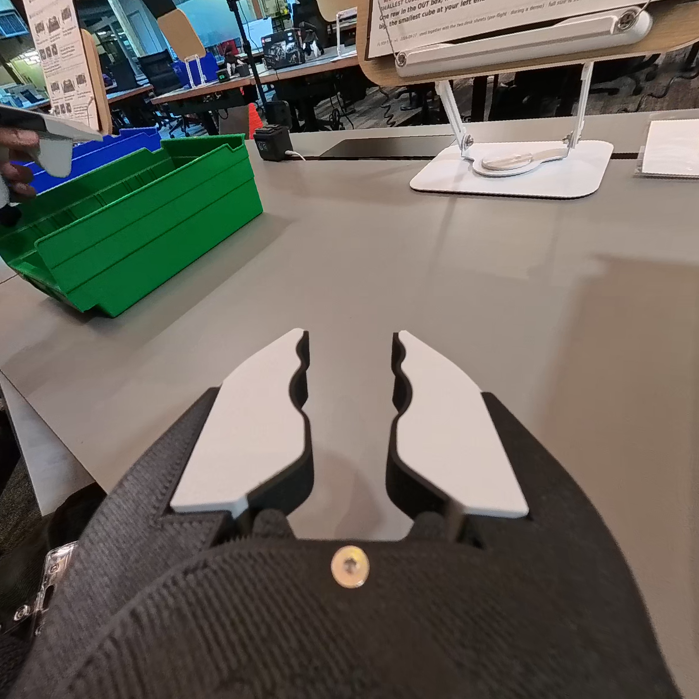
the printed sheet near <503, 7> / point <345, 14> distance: 188 cm
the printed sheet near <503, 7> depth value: 27 cm
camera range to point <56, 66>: 91 cm
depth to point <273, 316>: 31 cm
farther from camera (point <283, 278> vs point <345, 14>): point <345, 14>
